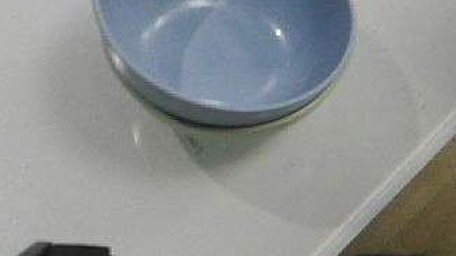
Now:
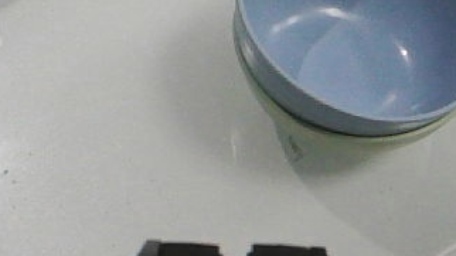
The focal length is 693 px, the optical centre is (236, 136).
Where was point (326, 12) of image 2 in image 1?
[195, 4]
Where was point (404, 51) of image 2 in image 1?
[278, 30]
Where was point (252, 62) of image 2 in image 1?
[129, 76]
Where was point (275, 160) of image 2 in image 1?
[176, 160]
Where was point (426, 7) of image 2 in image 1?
out of view
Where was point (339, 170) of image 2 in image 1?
[239, 157]
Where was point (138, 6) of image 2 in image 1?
[10, 29]
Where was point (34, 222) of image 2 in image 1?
out of view
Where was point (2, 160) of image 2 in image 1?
out of view
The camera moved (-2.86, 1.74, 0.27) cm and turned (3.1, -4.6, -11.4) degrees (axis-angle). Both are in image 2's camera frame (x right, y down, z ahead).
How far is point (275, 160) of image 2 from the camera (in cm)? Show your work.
Match in image 1: (176, 160)
Lens distortion: small
Without the rotation = (176, 160) rotated by (-3.1, 4.6, 11.4) degrees = (224, 190)
Shift in x = 224 - 275 = -51 px
Pixels from centre = 224 - 236 = -12 px
Depth = (focal length * move right - pixels from centre * move ahead) / shift = (693 * (-2.86) - (-12) * 0.27) / (-51) = (-1981.98 - (-3.24)) / (-51) = -1978.74 / (-51) = 38.8 cm
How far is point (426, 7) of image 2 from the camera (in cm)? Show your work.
Match in image 1: out of view, so can't triangulate
Depth by eye ≈ 39.0 cm
